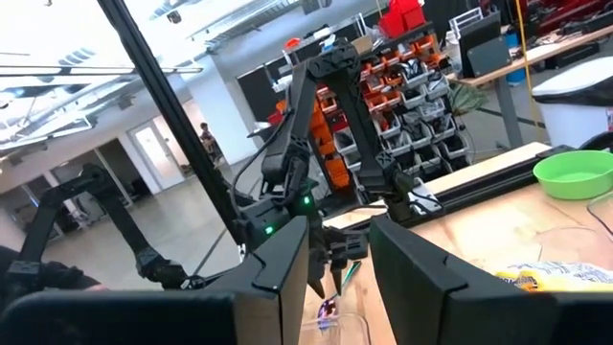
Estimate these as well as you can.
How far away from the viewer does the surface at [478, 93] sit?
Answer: 370.6 centimeters.
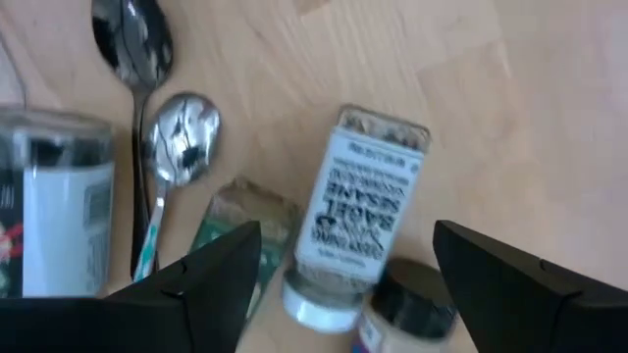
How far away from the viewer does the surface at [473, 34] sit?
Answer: 16.7 centimeters.
